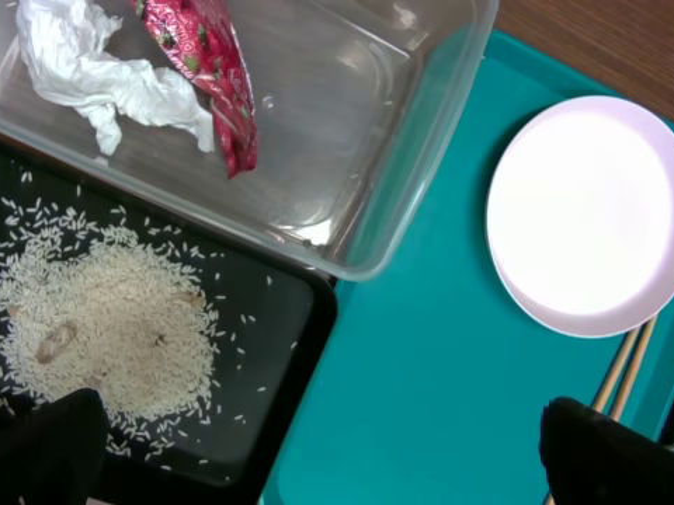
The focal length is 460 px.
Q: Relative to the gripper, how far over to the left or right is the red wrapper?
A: Left 8.6 cm.
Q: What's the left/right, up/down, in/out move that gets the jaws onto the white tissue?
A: Left 13.9 cm, up 4.5 cm and forward 21.7 cm.
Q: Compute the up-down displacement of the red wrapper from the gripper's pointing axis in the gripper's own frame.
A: Up 7.7 cm.
